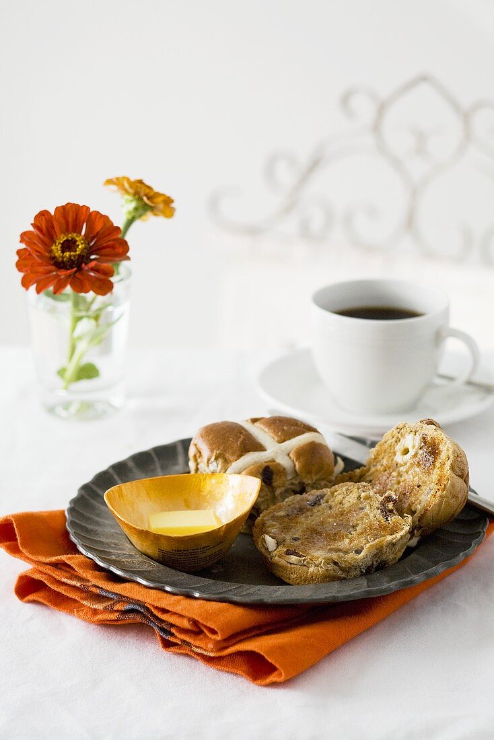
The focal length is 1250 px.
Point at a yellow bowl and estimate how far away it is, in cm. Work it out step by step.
Pixel: (178, 500)
Endpoints: (116, 519), (250, 510)
Span in the image = sqrt((250 - 116)^2 + (519 - 510)^2) = 134 px
Actual span: about 6.8 cm
Depth = focal length * actual span / span in the image = 1250 * 6.8 / 134 = 63.4 cm
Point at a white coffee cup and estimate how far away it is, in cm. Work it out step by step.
Pixel: (381, 345)
Endpoints: (311, 339), (478, 350)
Span in the image = sqrt((478 - 311)^2 + (350 - 339)^2) = 167 px
Actual span: about 11.0 cm
Depth = focal length * actual span / span in the image = 1250 * 11.0 / 167 = 82.3 cm
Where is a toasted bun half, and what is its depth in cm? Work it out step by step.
Pixel: (331, 534)
Endpoints: (256, 545), (411, 523)
Span in the image = sqrt((411 - 256)^2 + (545 - 523)^2) = 157 px
Actual span: about 7.8 cm
Depth = focal length * actual span / span in the image = 1250 * 7.8 / 157 = 62.1 cm
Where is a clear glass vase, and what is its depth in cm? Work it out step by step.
Pixel: (81, 349)
Endpoints: (75, 417), (85, 293)
Span in the image = sqrt((85 - 75)^2 + (417 - 293)^2) = 124 px
Actual span: about 8.4 cm
Depth = focal length * actual span / span in the image = 1250 * 8.4 / 124 = 84.7 cm
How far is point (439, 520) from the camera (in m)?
0.63
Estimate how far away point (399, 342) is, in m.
0.81
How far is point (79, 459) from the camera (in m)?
0.79
